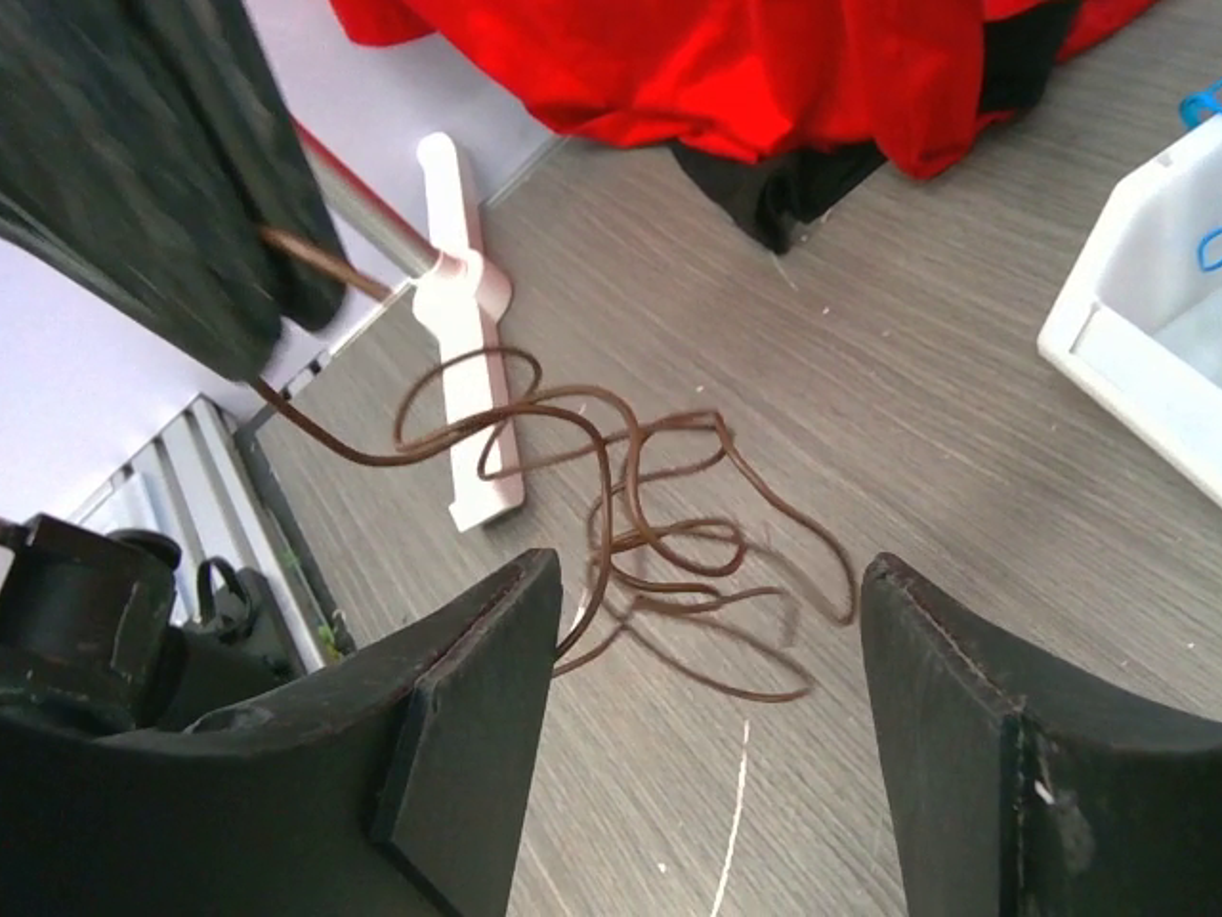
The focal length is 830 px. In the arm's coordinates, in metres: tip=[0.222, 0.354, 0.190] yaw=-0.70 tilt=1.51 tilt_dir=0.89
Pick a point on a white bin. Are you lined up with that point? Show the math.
White bin: pixel (1144, 306)
Spot straight below the gripper: (914, 802)
Error right in the image: about 0.117 m
Error up in the image: about 0.159 m
Image right, in the arm's axes = (cos(yaw), sin(yaw)) = (cos(-0.70), sin(-0.70)) = (0.765, -0.644)
Image up, in the arm's axes = (-sin(yaw), cos(yaw)) = (0.644, 0.765)
Move = error right * image right + error up * image up = 0.117 * (0.765, -0.644) + 0.159 * (0.644, 0.765) = (0.192, 0.046) m
Goal = tip + move = (0.222, 0.354) + (0.192, 0.046) = (0.414, 0.400) m
Distance to move = sqrt(0.192^2 + 0.046^2) = 0.197 m
Lined up (within 0.02 m)? 0.197 >= 0.02, so no
